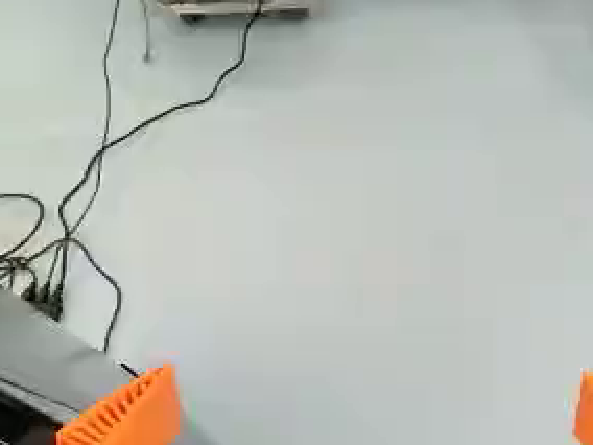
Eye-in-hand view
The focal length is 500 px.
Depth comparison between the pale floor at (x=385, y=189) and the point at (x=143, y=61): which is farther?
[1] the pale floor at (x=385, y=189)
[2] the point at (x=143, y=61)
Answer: 2
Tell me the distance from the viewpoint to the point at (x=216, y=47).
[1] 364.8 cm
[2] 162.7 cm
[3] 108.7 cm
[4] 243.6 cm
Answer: 2
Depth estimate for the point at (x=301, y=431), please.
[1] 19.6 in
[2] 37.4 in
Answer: 2
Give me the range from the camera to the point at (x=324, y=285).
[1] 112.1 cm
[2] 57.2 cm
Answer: 1
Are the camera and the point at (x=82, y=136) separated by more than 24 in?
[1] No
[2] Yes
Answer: 2
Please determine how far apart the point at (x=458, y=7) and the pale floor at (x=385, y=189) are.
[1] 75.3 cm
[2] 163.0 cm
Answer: 1
